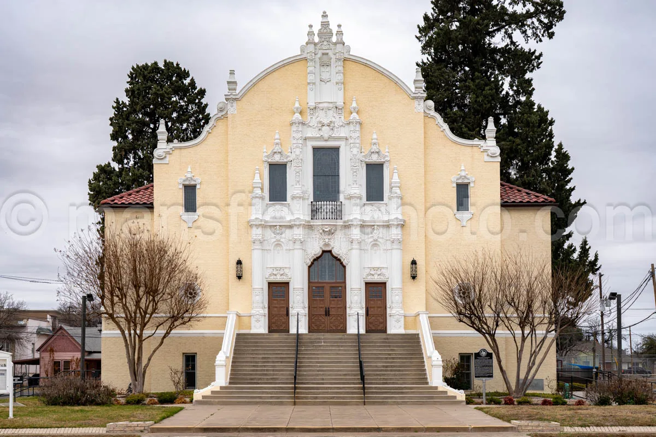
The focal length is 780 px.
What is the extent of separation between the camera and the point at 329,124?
32.3 m

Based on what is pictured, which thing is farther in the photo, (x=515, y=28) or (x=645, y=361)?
(x=645, y=361)

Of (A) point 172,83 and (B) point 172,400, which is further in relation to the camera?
(A) point 172,83

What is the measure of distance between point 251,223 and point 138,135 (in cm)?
1637

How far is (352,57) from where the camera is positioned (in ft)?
107

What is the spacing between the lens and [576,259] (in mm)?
40750

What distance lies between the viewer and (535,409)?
23.2m

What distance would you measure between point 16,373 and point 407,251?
3426 cm

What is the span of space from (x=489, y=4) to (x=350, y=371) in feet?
88.1

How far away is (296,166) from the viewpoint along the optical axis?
31.9 m

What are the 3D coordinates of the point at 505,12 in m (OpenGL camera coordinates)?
(10.27, 11.91, -45.22)

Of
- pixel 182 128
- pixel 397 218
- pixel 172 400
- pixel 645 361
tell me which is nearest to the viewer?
pixel 172 400

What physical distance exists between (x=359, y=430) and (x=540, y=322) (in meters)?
11.8

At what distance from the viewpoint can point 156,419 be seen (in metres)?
20.6

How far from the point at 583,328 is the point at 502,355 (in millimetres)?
39785

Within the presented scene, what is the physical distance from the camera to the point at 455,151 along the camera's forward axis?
32.7 meters

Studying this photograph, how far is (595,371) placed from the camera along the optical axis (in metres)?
31.9

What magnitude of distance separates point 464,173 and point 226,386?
517 inches

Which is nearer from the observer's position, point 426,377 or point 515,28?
point 426,377

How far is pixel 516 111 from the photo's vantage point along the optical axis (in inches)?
1704

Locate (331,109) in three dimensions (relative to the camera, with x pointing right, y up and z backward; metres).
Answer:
(0.15, 4.51, -32.41)

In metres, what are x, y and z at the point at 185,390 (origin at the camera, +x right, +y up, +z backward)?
(-5.46, -6.60, -30.06)

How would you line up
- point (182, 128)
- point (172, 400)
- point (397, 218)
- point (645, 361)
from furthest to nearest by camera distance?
point (645, 361), point (182, 128), point (397, 218), point (172, 400)
